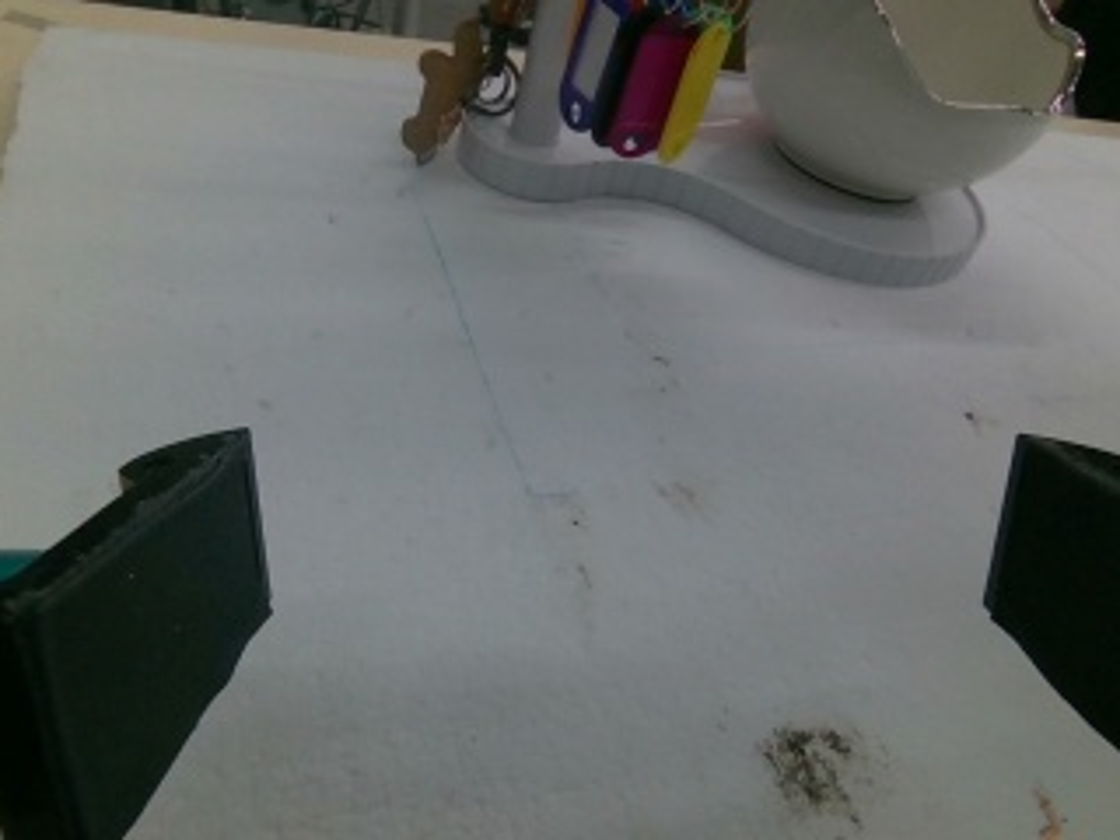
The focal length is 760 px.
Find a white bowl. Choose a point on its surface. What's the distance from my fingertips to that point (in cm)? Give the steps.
Where the fingertips would meet: at (614, 470), depth ≈ 11.4 cm
White bowl: at (911, 89), depth ≈ 28.2 cm
Ahead = object depth − fingertip depth = 28.2 − 11.4 = 16.8 cm
Right of the fingertips ≈ 12.6 cm
Down from the fingertips ≈ -13.1 cm
Total distance = √(ahead² + right² + down²) = √(16.8² + 12.6² + (-13.1)²) = 24.8 cm
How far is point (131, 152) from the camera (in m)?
0.260
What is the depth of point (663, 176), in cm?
31.4
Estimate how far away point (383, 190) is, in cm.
27.9
